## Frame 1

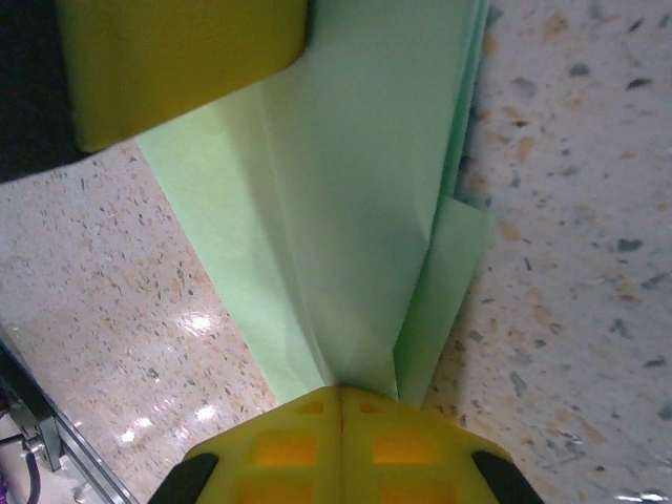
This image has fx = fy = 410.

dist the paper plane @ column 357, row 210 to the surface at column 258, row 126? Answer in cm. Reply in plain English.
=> Roughly 2.7 cm.
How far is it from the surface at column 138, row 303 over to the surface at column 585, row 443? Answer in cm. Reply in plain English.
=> Approximately 13.7 cm.
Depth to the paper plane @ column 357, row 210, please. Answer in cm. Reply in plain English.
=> Somewhere near 7.3 cm.
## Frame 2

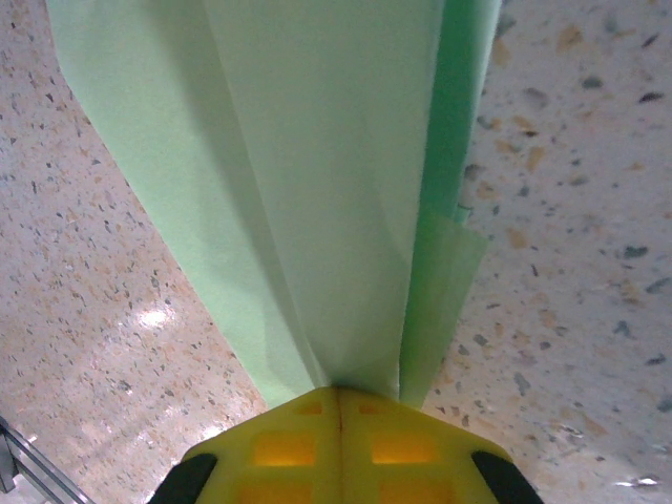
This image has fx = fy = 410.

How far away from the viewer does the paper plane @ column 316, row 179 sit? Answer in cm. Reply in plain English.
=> About 7.4 cm.
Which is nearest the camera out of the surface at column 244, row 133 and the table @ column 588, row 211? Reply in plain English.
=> The table @ column 588, row 211, by the look of it.
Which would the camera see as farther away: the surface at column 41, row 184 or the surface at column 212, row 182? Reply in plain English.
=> The surface at column 41, row 184, it's more distant.
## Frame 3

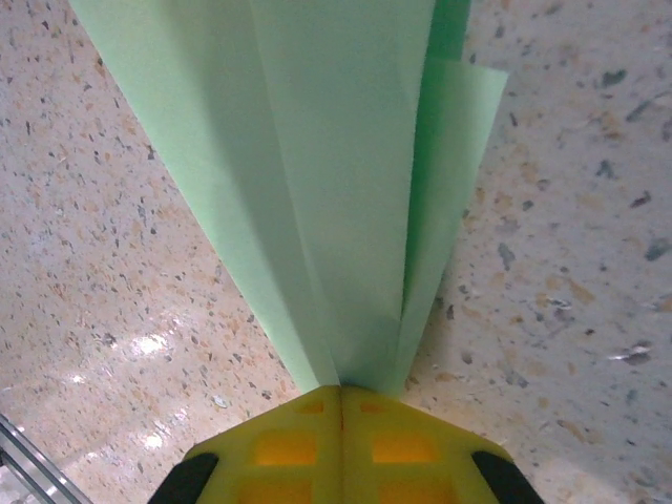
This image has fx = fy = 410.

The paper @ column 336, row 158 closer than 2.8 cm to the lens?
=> no
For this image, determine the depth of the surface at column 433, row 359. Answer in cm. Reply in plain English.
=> 7.9 cm.
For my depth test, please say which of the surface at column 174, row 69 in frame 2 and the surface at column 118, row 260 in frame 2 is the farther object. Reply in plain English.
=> Farther: the surface at column 118, row 260 in frame 2
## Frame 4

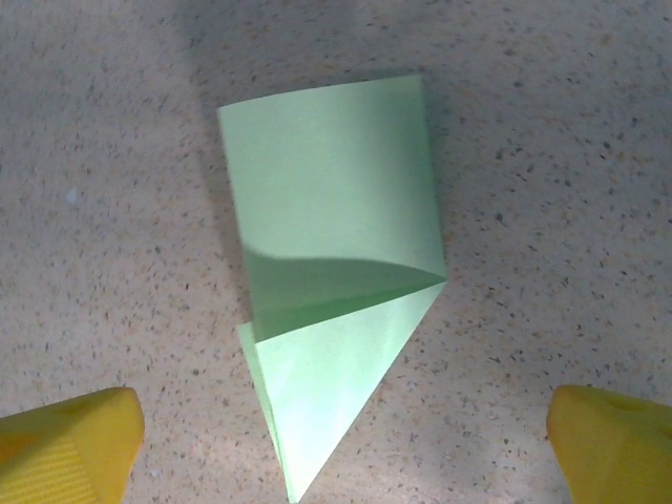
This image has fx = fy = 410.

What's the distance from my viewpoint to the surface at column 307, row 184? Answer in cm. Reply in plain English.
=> That's 18.9 cm.
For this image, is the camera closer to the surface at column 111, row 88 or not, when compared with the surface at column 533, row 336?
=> no
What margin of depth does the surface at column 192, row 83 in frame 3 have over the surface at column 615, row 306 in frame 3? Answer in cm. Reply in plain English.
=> 2.1 cm farther.
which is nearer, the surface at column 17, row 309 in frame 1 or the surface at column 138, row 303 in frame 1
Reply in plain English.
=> It's the surface at column 138, row 303 in frame 1.
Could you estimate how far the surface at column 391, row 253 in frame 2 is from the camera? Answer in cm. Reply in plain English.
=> It's 7.2 cm away.
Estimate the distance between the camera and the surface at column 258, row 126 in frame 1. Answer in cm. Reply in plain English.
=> Roughly 8.1 cm from the viewpoint.
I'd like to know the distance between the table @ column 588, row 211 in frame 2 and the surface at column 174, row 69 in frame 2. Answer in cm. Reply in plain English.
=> The distance is about 7.7 cm.
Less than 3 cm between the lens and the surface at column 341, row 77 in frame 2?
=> no
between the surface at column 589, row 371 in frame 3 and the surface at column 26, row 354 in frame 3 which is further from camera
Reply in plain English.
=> My answer is the surface at column 26, row 354 in frame 3.
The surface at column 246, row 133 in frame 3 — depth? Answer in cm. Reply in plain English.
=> Roughly 7.8 cm from the viewpoint.
